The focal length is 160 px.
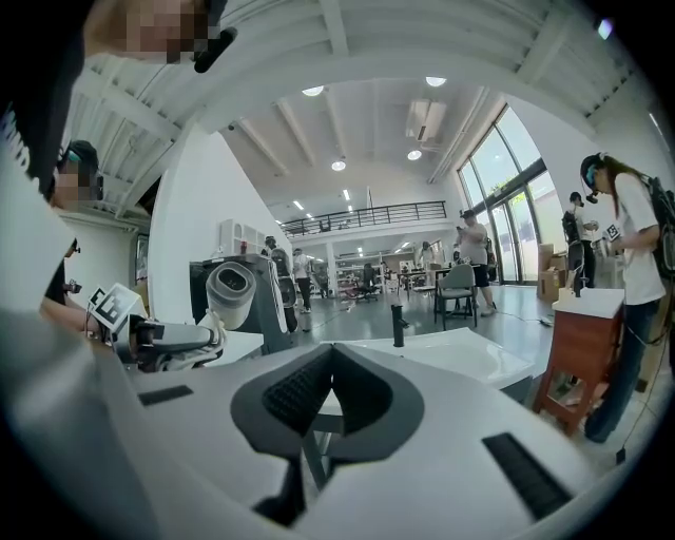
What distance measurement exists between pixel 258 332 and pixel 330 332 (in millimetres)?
1265

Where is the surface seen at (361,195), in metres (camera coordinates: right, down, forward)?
(1.139, -3.072, 6.512)

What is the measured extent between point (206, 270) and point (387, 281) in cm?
571.2

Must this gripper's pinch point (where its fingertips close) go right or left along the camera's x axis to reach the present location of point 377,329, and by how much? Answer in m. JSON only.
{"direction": "right", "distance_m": 0.618}

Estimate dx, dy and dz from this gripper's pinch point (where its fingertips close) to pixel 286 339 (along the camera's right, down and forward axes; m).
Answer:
(-0.491, 0.693, 1.406)

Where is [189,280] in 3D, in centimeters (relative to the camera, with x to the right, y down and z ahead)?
(-113.7, 10.6, 98.6)

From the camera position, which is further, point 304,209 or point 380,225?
point 304,209

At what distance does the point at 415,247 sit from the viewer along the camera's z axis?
630.3 cm

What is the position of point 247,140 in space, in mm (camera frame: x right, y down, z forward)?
(-3099, -4454, 4340)

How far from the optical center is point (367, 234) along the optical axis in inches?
236.96

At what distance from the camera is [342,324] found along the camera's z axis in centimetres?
257.6

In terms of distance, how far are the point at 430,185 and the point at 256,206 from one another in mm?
6620

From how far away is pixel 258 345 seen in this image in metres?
0.751

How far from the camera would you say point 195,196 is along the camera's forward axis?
1.731 meters

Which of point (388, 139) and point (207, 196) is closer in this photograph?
point (207, 196)

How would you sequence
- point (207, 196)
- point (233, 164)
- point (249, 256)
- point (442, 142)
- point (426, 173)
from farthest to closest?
point (426, 173)
point (442, 142)
point (233, 164)
point (207, 196)
point (249, 256)

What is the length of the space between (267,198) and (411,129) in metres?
6.440

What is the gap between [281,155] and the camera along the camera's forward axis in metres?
5.532

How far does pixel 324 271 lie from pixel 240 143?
5749 mm

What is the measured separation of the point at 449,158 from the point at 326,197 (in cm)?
502.3

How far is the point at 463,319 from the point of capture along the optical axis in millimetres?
1818

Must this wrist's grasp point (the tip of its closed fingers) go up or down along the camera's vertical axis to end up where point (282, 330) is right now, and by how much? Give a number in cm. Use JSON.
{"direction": "down", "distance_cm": 57.9}

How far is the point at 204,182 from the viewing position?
1.876 m

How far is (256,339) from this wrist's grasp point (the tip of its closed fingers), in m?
0.843

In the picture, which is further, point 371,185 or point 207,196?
point 371,185

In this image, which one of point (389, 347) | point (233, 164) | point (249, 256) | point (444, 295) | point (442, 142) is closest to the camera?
point (389, 347)

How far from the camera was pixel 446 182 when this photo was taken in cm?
500.7
